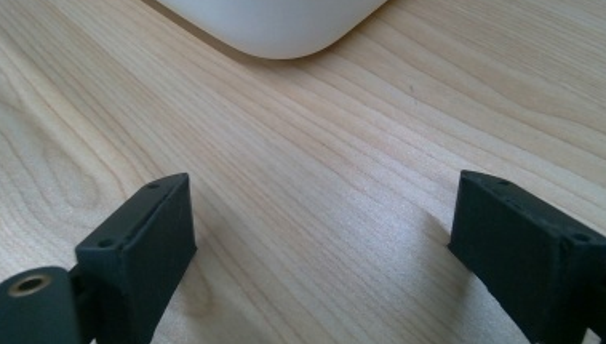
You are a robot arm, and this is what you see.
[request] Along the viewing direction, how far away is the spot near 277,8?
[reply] About 117 millimeters
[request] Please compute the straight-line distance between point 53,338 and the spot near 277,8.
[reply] About 109 millimeters
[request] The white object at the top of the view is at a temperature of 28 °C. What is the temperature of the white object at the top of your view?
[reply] 28 °C.
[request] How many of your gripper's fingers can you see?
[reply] Two.
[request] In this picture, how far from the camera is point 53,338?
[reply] About 45 millimeters
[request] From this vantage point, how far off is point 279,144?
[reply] About 120 millimeters
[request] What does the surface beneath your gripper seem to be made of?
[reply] It seems to be made of light-coloured wood or a wood-look laminate.
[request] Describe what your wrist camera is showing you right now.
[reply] I see a pale surface with a wavy grain pattern running diagonally across it. The two dark fingers of my gripper are at the lower left and lower right, spread apart with nothing between them. At the top, part of a smooth white object with a rounded corner is cut off by the edge of the view.
